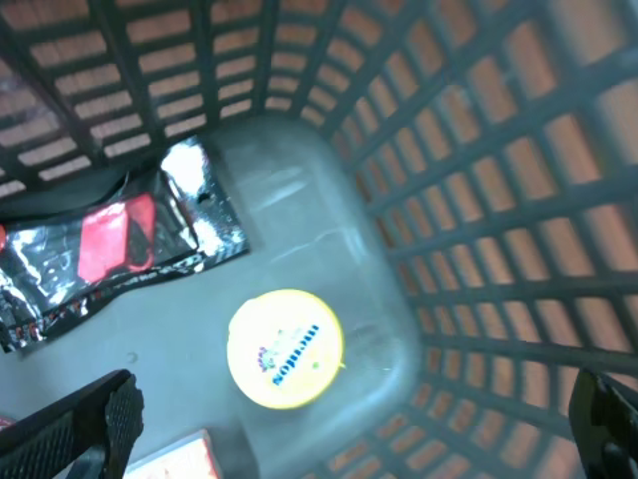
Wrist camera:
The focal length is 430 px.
How much distance separates the camera from point x=537, y=421?
7.6 in
Taking depth into account, what's the distance between point x=600, y=281 and point x=573, y=93?
2.9 in
Based on this photo, what's the distance between point x=537, y=421 and point x=120, y=205?
10.4 in
